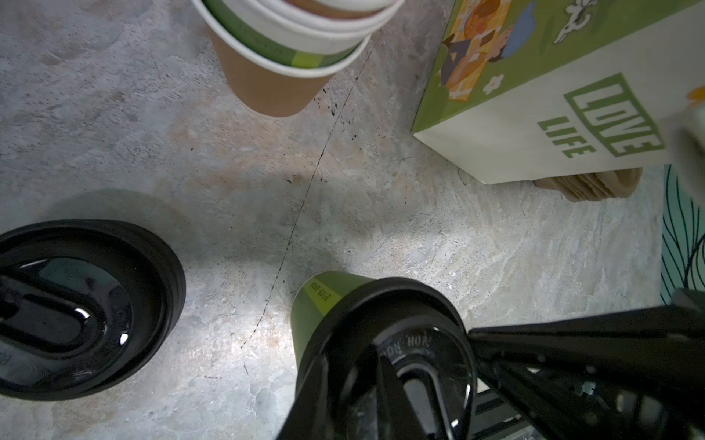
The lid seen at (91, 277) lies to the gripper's left.
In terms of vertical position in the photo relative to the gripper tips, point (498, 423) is further down.
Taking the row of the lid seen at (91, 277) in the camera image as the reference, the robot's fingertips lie below it.
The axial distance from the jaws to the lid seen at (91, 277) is 1.4 inches.
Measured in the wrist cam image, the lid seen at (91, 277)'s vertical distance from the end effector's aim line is 0.5 inches up.
